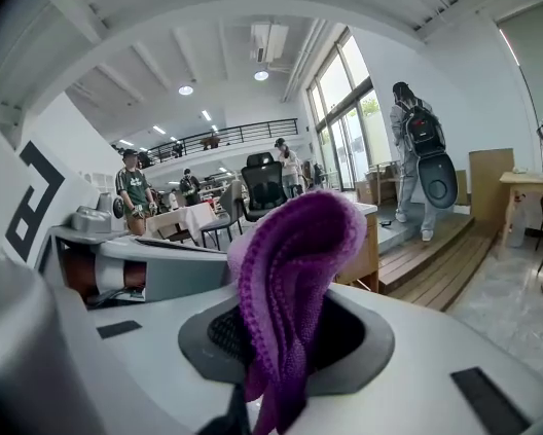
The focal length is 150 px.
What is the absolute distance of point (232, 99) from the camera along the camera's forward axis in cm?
496.3

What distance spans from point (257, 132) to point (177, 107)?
3212 millimetres

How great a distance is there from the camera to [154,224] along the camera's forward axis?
161.5 cm

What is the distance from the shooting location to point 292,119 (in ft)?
17.769

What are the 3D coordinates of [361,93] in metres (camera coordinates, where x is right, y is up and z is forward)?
(2.088, 2.954, 2.651)

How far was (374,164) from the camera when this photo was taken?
3.149 metres

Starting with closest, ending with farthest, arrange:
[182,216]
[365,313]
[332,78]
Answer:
[365,313] → [182,216] → [332,78]

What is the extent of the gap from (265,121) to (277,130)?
55.1cm

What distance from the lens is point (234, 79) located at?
4452mm

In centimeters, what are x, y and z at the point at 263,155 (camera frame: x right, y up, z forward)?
(-10.9, 79.2, 190.8)

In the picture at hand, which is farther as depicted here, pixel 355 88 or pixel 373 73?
pixel 355 88

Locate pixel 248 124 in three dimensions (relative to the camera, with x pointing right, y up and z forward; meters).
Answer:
(-0.943, 3.490, 5.313)

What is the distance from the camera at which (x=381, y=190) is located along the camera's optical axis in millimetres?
2293

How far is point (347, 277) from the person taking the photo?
29.67 inches

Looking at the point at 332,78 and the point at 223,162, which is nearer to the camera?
the point at 332,78

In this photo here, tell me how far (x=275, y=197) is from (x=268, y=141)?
14.348 feet

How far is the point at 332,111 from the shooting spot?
392.1cm

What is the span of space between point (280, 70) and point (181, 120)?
405.9 cm

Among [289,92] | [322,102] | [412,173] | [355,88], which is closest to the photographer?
[412,173]

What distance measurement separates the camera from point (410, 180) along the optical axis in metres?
1.135

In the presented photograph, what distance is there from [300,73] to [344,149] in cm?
315.6

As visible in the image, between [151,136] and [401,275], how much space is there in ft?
25.158

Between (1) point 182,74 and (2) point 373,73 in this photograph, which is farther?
(1) point 182,74
